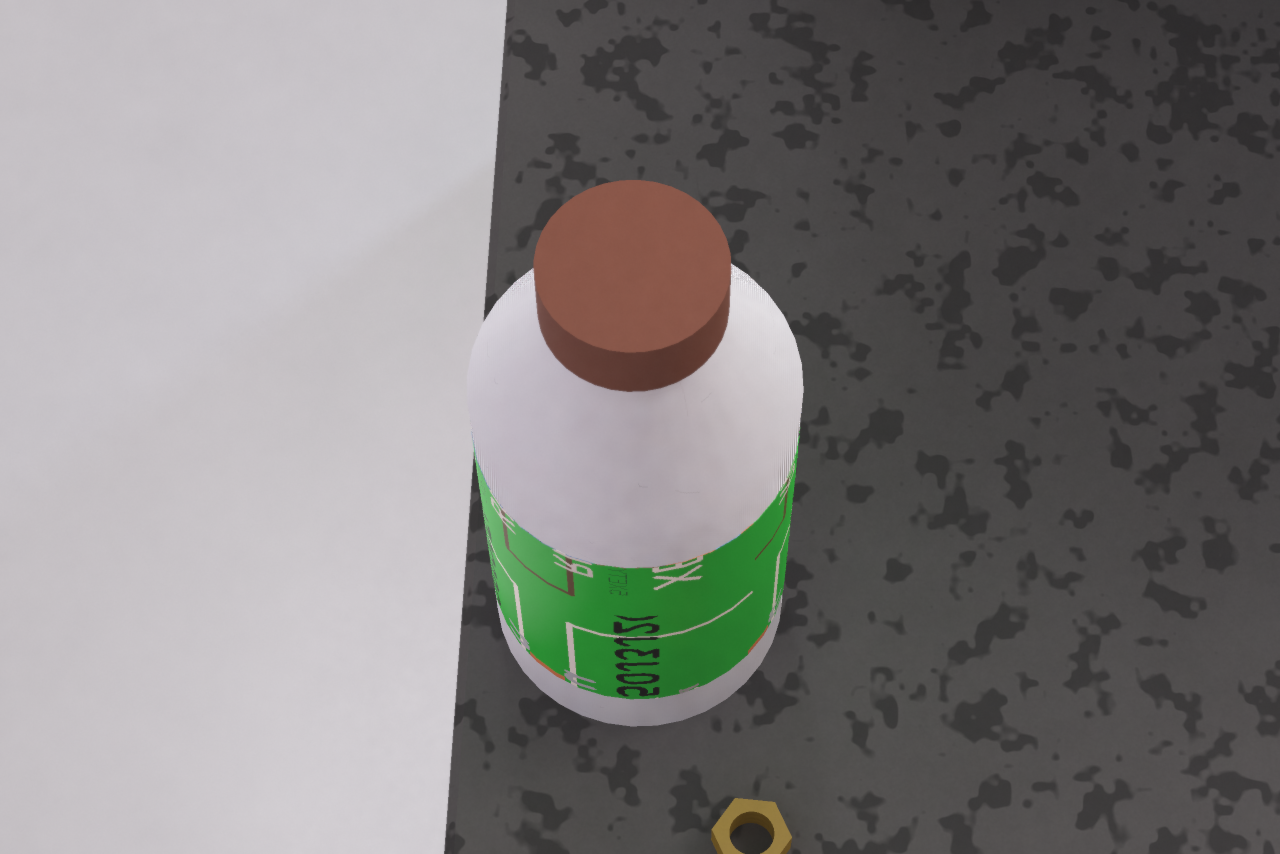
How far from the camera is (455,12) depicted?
156.2cm

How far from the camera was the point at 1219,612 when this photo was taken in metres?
0.521

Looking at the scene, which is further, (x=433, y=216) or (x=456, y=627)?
(x=433, y=216)

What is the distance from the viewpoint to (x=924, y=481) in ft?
1.751

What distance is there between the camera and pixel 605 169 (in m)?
0.566

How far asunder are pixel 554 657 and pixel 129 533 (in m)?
0.961

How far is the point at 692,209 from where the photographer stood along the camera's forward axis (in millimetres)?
413

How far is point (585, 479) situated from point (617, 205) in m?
0.045

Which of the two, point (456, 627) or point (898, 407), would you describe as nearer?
point (898, 407)

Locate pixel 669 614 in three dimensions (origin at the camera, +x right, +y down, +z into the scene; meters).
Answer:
(0.005, 0.032, 0.463)

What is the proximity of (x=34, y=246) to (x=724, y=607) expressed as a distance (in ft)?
3.582

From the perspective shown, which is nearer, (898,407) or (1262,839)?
(1262,839)

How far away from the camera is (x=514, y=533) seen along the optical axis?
1.484ft

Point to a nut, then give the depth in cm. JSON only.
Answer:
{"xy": [751, 814], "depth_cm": 49.9}

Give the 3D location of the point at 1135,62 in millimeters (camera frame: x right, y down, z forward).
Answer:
(106, -78, 577)

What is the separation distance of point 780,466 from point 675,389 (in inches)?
1.20

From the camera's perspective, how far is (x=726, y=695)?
1.680 ft

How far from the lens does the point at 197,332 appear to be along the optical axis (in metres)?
1.471
